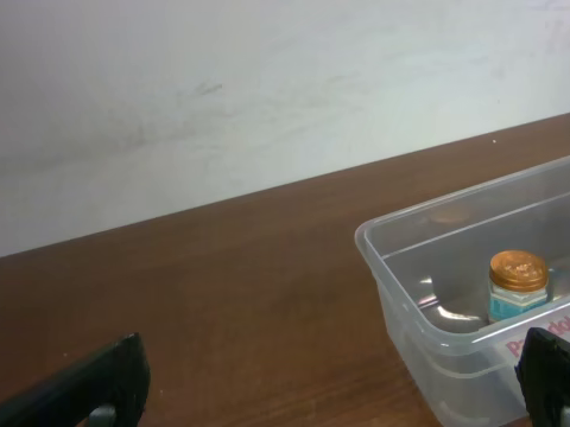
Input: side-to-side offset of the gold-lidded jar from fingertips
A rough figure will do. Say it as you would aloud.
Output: Right thirteen centimetres.
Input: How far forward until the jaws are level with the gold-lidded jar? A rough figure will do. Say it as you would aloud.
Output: Sixteen centimetres.
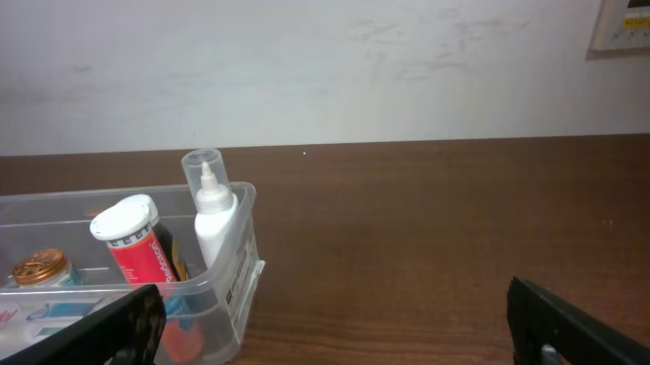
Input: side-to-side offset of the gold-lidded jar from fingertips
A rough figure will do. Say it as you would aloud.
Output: Left twenty-six centimetres.
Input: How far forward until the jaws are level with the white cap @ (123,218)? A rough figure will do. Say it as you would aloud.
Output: Fifteen centimetres.
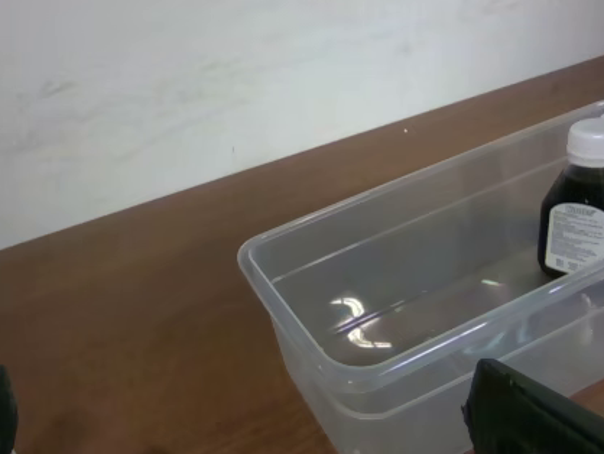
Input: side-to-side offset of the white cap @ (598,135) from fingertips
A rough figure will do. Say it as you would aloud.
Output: Right twenty-one centimetres.
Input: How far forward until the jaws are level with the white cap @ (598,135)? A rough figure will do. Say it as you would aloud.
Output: Twenty centimetres.
